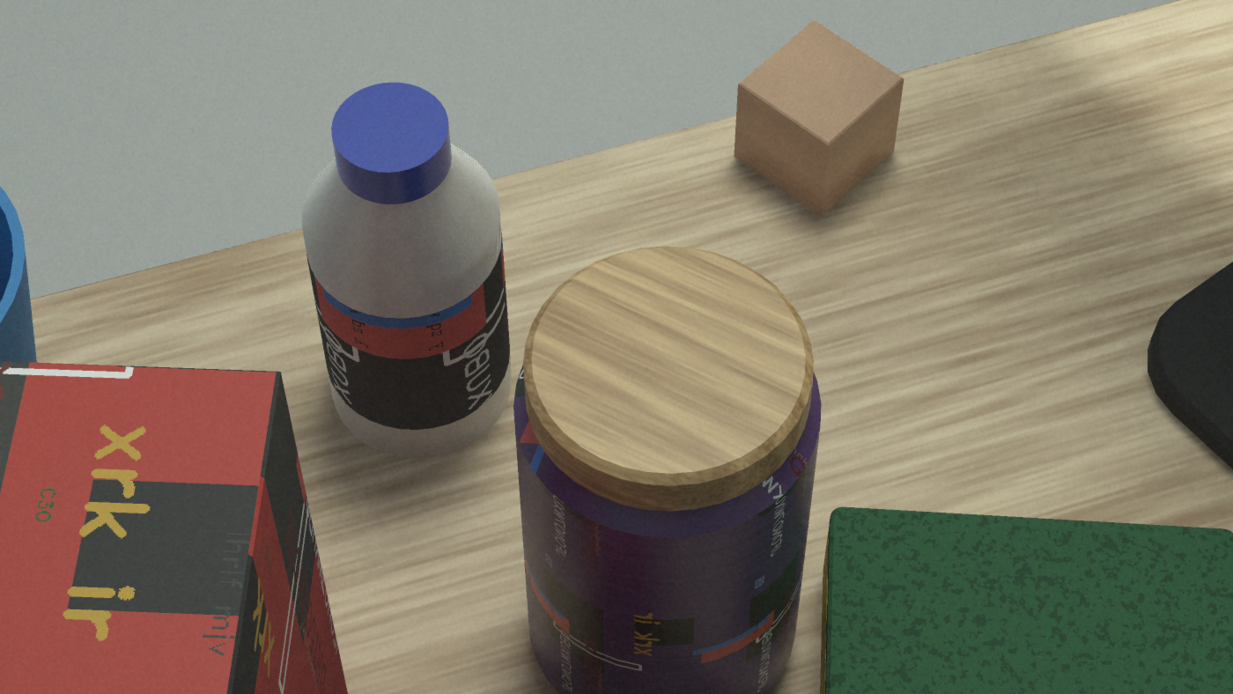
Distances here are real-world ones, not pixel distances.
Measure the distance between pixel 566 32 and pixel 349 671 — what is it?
1.117 m

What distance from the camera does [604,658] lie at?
2.010 ft

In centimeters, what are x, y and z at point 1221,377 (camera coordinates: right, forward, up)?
(17.5, 70.3, -0.9)

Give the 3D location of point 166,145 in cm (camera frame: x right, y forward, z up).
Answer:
(-31.1, 167.4, 13.9)

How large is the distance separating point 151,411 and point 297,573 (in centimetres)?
6.0

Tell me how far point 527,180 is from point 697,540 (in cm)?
22.7

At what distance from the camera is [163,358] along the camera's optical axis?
72.0 cm

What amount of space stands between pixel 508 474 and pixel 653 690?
10.1cm

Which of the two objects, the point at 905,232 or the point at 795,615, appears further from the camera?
the point at 905,232

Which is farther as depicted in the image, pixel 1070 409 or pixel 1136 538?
pixel 1070 409

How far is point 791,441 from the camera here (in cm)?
55.6

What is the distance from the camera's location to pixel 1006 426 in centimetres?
70.6

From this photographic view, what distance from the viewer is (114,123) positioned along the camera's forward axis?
168.6 cm

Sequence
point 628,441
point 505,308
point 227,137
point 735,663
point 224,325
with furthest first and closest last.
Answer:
point 227,137 > point 224,325 > point 505,308 > point 735,663 > point 628,441

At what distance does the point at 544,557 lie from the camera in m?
0.595

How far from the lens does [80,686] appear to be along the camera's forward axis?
1.554 feet

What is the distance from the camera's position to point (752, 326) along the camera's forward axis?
56.6cm
